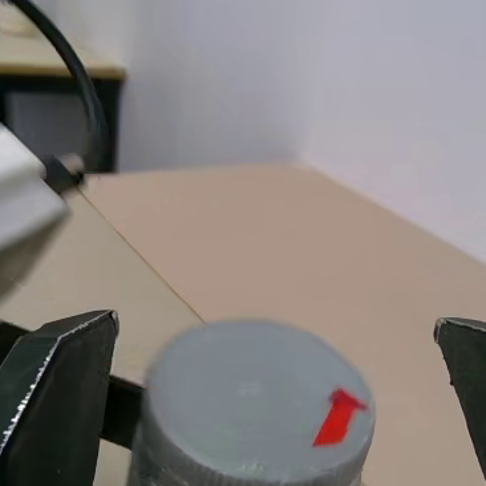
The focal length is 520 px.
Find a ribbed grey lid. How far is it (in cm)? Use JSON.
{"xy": [254, 414], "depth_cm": 10.5}
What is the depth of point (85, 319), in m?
0.089
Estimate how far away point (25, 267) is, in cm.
13.5
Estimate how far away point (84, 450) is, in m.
0.081
